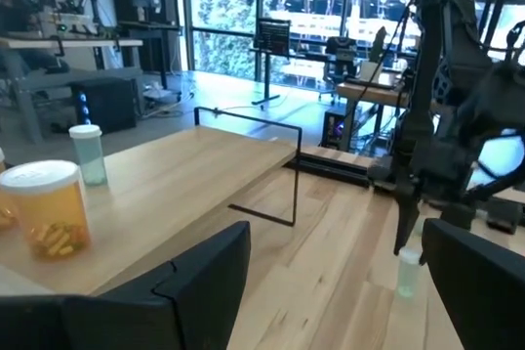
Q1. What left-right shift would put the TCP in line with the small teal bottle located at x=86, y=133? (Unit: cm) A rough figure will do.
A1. 24 cm to the left

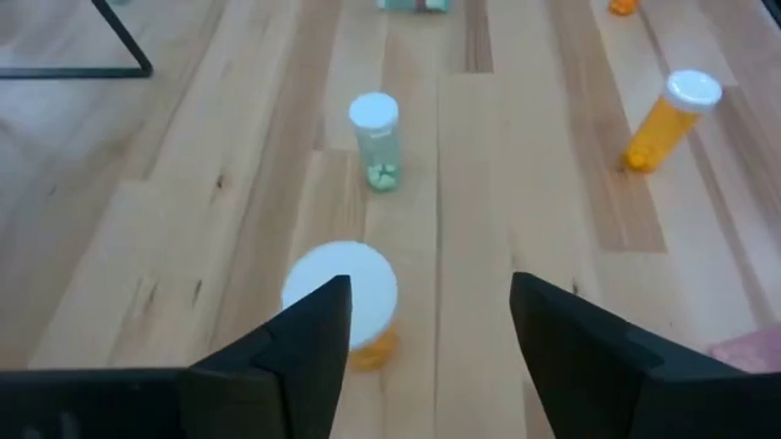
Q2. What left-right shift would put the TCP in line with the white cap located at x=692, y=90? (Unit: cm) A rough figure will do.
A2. 15 cm to the right

